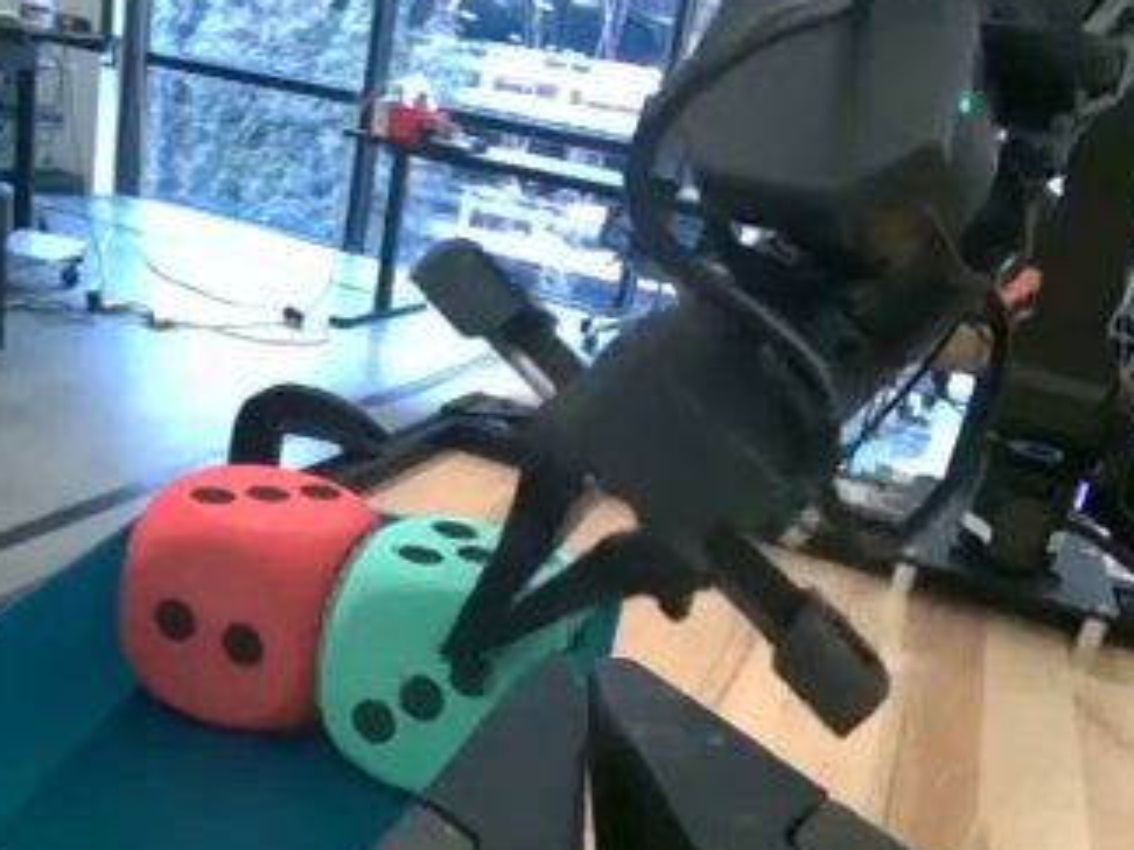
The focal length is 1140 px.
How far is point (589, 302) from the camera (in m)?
4.59
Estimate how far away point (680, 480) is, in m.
0.28
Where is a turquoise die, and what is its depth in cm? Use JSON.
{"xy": [400, 715], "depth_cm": 39.9}
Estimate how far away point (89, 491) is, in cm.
277.3
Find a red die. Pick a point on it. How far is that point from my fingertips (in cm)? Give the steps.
Where the fingertips would meet: pixel (595, 702), depth ≈ 11.0 cm
Red die: pixel (253, 529), depth ≈ 40.0 cm
Forward = object depth - fingertip depth = 40.0 - 11.0 = 29.0 cm
Right of the fingertips ≈ -9.3 cm
Down from the fingertips ≈ -1.0 cm
Straight-line distance = √(forward² + right² + down²) = √(29.0² + (-9.3)² + (-1.0)²) = 30.5 cm
